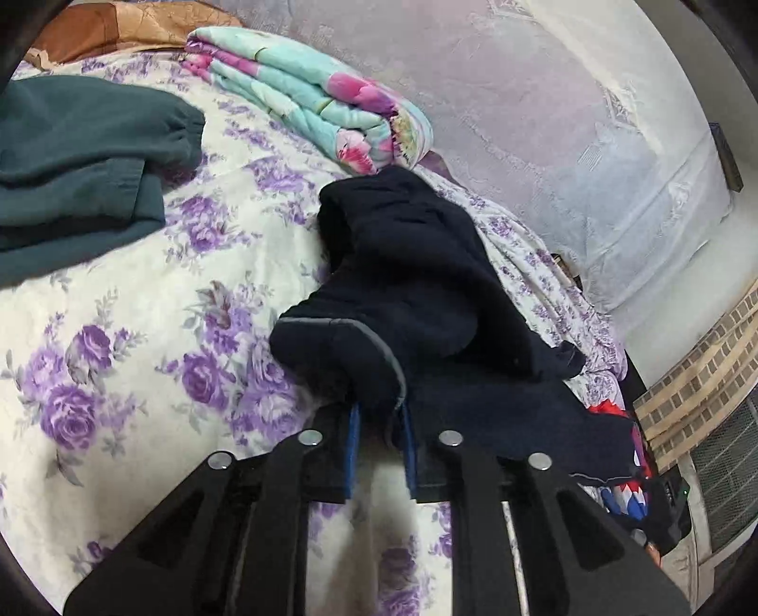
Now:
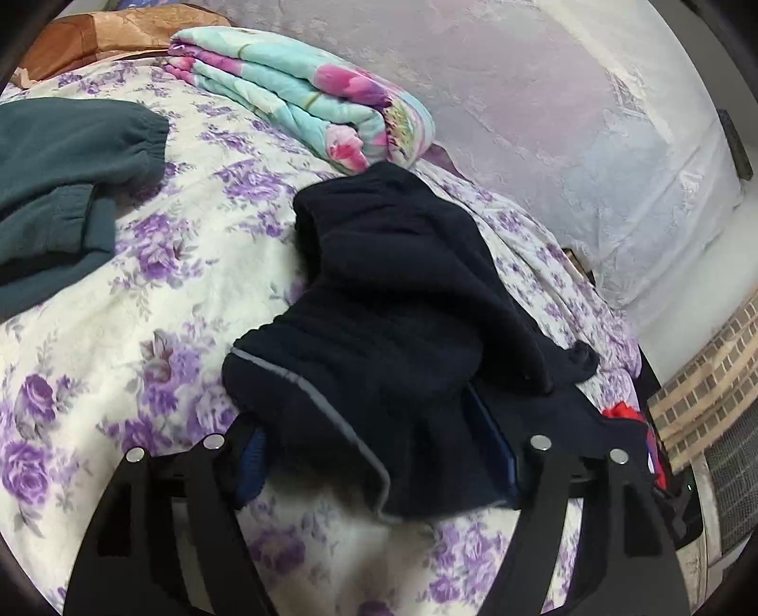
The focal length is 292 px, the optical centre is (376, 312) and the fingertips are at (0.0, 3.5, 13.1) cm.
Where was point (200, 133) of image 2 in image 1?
[224, 128]
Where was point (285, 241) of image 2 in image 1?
[309, 229]
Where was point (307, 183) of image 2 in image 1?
[325, 180]
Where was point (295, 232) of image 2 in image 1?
[318, 222]
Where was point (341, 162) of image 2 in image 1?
[350, 164]
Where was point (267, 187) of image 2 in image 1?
[291, 182]
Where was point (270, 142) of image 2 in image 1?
[287, 142]
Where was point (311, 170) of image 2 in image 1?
[325, 170]
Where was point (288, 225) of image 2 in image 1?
[310, 216]
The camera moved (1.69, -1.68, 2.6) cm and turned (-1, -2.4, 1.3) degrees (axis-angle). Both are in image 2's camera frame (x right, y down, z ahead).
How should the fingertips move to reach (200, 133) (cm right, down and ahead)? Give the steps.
Same point in image 1: (224, 128)
Lens distortion: too large to triangulate
Depth by eye ≈ 18.8 cm
Right of the camera ≈ -15.6 cm
Down from the camera ≈ -15.9 cm
From the fingertips = (right, down, depth) - fingertips = (-15.6, -15.9, 18.8) - (0.0, 3.5, 13.1) = (-15.6, -19.4, 5.7) cm
Between the fingers? no
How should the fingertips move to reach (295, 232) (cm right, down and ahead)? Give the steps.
Same point in image 1: (318, 222)
Lens distortion: small
With the camera's turn undone = (318, 222) rotated by (1, 2.4, -1.3) degrees = (328, 218)
Disparity in x = 328 - 295 = 33 px
Pixels from centre = 328 - 376 = -48 px
Depth = (focal length × move right - pixels from centre × move ahead) / disparity = (292 × 1.69 - (-48) × 2.6) / 33 = (493.48 - (-124.8)) / 33 = 618.28 / 33 = 18.7 cm
Right of the camera ≈ -5.4 cm
Down from the camera ≈ -5.4 cm
From the fingertips = (right, down, depth) - fingertips = (-5.4, -5.4, 18.7) - (0.0, 3.5, 13.1) = (-5.4, -8.9, 5.6) cm
Between the fingers? no
